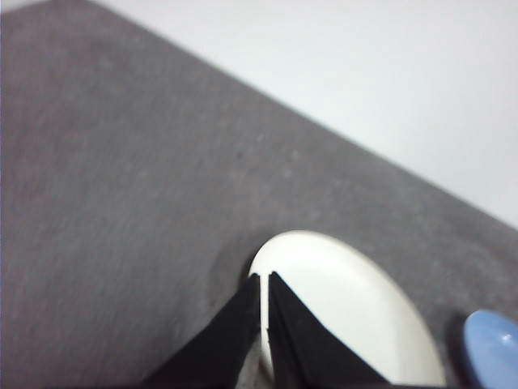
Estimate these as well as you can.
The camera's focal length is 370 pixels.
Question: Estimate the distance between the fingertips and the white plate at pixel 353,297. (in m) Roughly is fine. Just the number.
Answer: 0.29

